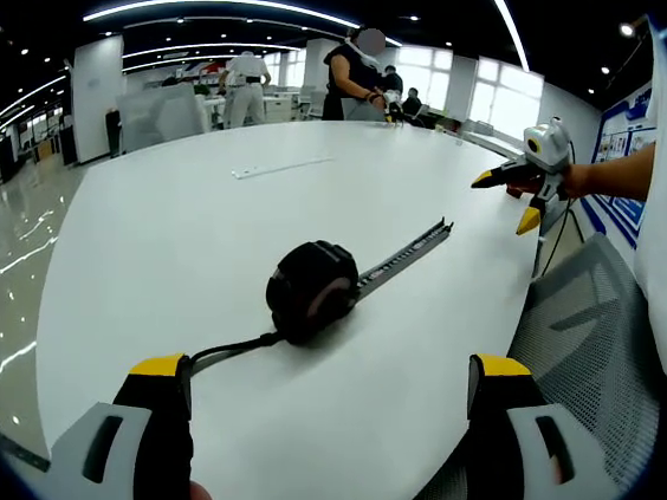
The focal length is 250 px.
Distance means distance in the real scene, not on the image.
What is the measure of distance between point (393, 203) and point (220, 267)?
350mm

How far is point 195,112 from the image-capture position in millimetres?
944

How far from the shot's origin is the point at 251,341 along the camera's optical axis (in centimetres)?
21.3

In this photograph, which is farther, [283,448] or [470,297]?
[470,297]

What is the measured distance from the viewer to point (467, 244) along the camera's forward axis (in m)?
0.401

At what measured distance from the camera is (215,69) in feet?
16.354

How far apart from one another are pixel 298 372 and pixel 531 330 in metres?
0.318

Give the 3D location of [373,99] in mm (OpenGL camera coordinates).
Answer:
(235, 910, -1306)

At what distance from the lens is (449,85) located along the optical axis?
14.950ft

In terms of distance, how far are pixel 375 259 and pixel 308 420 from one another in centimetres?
22.7

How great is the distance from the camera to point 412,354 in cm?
22.4

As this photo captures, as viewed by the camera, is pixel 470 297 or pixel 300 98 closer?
pixel 470 297

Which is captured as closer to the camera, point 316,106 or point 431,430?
point 431,430

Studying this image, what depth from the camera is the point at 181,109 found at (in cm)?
88.7

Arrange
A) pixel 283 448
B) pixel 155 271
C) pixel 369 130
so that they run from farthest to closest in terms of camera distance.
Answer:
1. pixel 369 130
2. pixel 155 271
3. pixel 283 448

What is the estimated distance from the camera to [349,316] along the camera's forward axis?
10.08 inches

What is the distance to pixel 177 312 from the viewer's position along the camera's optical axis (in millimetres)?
226

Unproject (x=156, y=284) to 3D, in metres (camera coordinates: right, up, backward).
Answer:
(-0.218, -0.043, -0.250)

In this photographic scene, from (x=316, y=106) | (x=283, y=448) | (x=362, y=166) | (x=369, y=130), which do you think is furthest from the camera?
(x=316, y=106)

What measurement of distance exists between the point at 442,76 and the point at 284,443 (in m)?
6.741

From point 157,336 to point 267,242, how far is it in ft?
0.639

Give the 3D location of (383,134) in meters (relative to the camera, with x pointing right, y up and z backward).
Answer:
(0.257, 0.597, -1.173)

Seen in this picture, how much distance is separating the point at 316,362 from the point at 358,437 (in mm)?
79
